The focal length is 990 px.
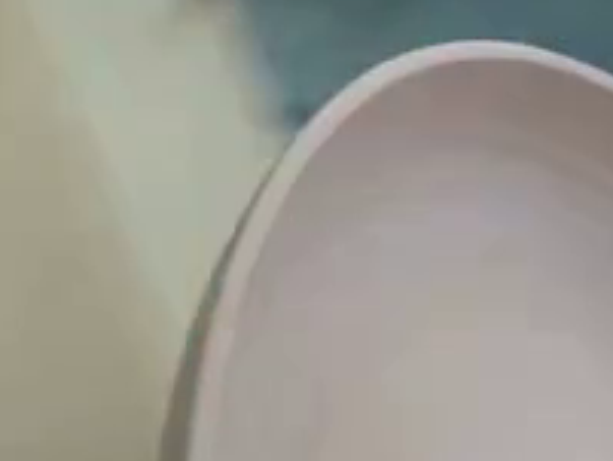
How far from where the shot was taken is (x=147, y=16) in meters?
0.335

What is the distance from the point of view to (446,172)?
0.563 ft

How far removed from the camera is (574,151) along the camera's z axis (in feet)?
0.622

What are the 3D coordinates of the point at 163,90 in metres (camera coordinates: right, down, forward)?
(-0.044, -0.043, 0.309)

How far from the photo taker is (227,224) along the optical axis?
0.920 feet

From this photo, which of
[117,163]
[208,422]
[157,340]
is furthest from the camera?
[117,163]

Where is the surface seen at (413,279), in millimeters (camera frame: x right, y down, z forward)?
(16, 8, 165)

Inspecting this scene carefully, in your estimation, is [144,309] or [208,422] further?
[144,309]

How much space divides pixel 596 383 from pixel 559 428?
0.014 metres

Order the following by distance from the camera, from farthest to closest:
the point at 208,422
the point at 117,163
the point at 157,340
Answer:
the point at 117,163 > the point at 157,340 > the point at 208,422

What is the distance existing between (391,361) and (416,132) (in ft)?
0.115

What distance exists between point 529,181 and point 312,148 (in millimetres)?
65

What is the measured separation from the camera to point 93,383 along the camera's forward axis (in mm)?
205

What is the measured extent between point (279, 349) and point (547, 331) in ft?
0.215

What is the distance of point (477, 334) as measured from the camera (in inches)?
6.89

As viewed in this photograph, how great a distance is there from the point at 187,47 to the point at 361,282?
7.97 inches

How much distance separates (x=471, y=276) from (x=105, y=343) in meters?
0.081

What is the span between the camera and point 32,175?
23.4cm

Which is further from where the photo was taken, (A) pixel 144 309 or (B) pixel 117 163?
(B) pixel 117 163

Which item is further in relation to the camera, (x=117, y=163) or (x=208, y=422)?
(x=117, y=163)

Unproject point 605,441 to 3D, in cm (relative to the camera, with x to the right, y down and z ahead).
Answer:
(5.1, 3.8, 19.0)

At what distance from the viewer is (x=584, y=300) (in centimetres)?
19.4

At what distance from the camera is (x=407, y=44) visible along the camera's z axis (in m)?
3.054
